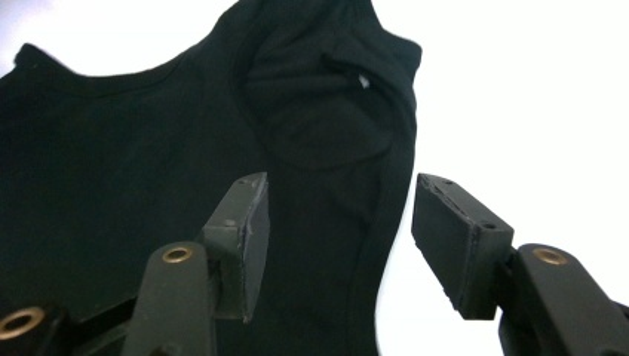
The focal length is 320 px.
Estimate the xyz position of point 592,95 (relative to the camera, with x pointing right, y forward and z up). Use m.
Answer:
(0.207, 0.238, 0.061)

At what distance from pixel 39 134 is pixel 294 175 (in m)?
0.182

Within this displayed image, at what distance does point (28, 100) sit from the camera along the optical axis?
232 mm

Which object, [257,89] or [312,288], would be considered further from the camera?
[257,89]

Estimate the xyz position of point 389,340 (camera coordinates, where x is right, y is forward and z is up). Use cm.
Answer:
(4.4, 18.6, -9.5)

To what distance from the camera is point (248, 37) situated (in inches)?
9.45

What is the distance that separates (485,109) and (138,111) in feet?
0.819

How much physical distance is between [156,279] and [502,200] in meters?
0.217

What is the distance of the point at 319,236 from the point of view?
203 millimetres

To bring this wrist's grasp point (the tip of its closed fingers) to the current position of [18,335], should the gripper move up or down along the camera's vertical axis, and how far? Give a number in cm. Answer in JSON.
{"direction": "down", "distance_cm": 1.9}

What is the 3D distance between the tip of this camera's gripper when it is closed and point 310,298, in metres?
0.104

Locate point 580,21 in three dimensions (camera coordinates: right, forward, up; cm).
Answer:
(21.5, 25.8, 12.6)

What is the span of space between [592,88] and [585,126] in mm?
35

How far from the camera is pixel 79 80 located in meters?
0.236

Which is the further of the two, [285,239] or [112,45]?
[112,45]

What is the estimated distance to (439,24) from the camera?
0.256 m

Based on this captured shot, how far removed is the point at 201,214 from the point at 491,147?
0.650ft

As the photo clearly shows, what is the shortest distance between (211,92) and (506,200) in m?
0.216

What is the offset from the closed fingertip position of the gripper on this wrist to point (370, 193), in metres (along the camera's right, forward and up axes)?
(0.028, 0.100, -0.004)

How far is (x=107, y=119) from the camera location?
0.745 feet

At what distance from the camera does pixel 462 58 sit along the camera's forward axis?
246 mm

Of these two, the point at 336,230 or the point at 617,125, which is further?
the point at 617,125

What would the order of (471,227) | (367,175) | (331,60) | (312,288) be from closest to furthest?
1. (471,227)
2. (312,288)
3. (367,175)
4. (331,60)

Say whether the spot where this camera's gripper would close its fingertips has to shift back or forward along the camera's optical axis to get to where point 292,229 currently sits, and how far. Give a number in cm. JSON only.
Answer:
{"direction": "forward", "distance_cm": 9.2}

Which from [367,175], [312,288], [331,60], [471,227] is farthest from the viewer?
[331,60]

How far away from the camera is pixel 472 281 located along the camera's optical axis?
0.071m

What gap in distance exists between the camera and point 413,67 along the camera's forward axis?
0.791 feet
